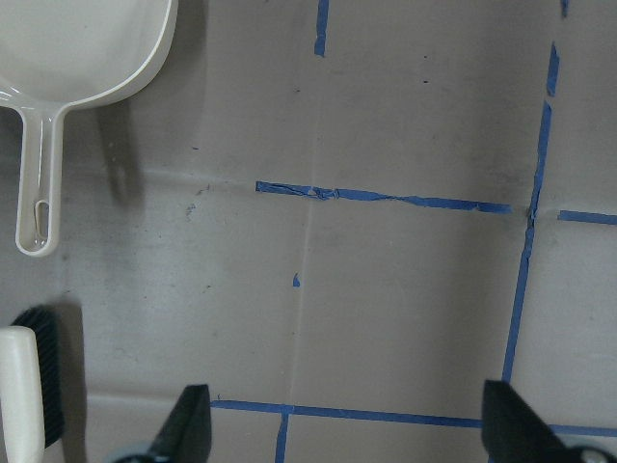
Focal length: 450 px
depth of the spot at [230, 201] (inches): 18.2
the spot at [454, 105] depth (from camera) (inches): 17.8
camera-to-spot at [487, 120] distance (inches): 17.9
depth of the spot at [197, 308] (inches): 18.7
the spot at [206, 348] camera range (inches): 18.9
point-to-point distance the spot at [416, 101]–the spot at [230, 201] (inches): 8.4
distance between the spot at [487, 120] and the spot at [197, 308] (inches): 14.1
